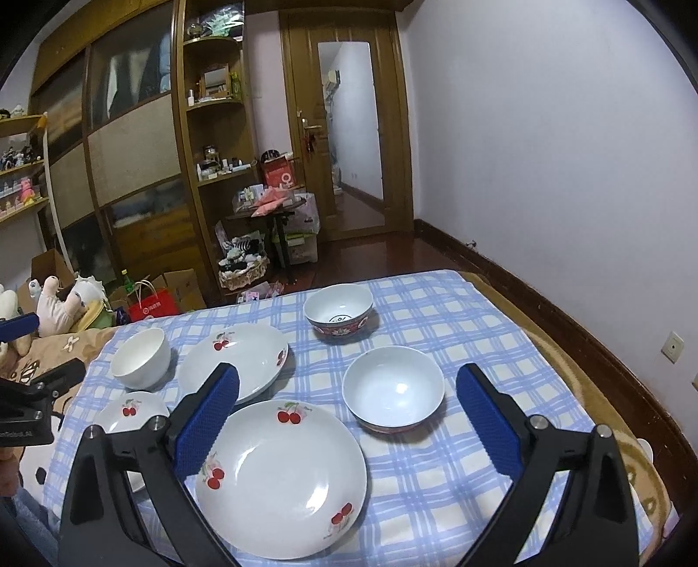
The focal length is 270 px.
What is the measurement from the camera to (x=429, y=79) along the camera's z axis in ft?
4.61

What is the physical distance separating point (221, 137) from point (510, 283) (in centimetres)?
182.3

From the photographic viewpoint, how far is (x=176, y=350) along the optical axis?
42.8cm

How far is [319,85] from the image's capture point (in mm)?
1538

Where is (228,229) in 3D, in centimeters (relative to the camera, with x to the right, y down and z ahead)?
(-76.0, -37.8, 156.2)

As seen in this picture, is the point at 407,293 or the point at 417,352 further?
the point at 407,293

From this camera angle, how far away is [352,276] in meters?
1.63

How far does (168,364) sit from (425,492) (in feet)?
1.42

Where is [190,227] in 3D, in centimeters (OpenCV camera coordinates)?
(-88.8, -34.9, 130.6)

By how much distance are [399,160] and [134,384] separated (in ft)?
7.01

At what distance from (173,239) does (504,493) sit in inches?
67.36

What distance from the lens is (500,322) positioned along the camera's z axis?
41.2 cm

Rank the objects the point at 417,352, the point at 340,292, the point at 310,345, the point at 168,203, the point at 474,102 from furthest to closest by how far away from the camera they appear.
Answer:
the point at 168,203 → the point at 474,102 → the point at 340,292 → the point at 310,345 → the point at 417,352

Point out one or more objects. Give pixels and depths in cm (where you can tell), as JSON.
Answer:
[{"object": "cherry plate", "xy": [284, 476], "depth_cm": 23.1}, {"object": "red-rimmed bowl", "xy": [393, 388], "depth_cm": 31.1}, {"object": "white bowl", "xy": [140, 358]}]

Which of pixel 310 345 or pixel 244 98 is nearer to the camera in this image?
pixel 310 345

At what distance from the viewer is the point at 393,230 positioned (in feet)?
7.27

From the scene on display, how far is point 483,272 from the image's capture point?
4.771 feet

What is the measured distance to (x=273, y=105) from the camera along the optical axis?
153.1 centimetres
